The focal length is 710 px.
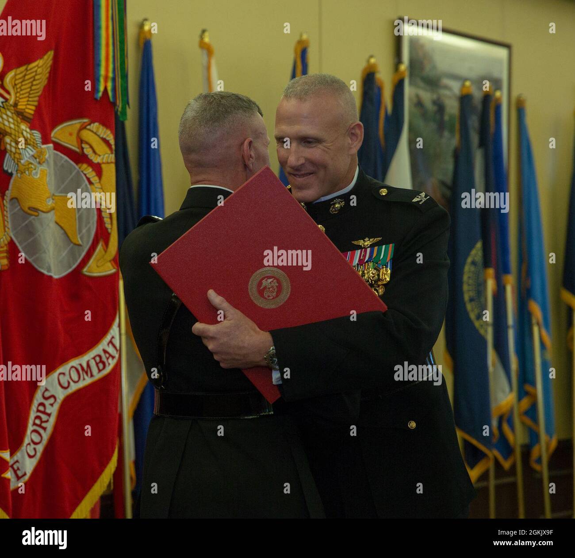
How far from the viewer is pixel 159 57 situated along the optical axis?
3.83 metres

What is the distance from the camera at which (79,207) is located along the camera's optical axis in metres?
3.05

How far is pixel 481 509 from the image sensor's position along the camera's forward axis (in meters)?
4.89

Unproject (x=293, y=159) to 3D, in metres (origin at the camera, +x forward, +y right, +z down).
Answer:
(1.96, 0.02, -0.33)

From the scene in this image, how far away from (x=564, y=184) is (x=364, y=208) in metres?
4.09

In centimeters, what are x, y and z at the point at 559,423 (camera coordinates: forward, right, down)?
(545, 208, 110)

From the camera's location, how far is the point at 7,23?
2.91 meters

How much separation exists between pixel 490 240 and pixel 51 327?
2.92 metres

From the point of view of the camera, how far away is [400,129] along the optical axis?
4355 millimetres

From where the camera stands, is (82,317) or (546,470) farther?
(546,470)

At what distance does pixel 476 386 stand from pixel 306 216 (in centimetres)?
319

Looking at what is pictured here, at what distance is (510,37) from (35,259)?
395cm

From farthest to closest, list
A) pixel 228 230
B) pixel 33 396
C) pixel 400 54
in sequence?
1. pixel 400 54
2. pixel 33 396
3. pixel 228 230

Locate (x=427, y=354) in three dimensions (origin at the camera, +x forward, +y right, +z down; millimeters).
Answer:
(1991, 393, 210)

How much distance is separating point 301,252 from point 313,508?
1.95 feet

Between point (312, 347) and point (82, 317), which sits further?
point (82, 317)

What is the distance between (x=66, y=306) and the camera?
3049 mm

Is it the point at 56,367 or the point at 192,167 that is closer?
the point at 192,167

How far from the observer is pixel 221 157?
1.73 meters

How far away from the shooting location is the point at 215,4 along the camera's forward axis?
3.99 m

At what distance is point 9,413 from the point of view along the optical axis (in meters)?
2.92

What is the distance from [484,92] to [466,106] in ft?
1.29

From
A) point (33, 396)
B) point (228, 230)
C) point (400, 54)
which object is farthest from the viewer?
point (400, 54)
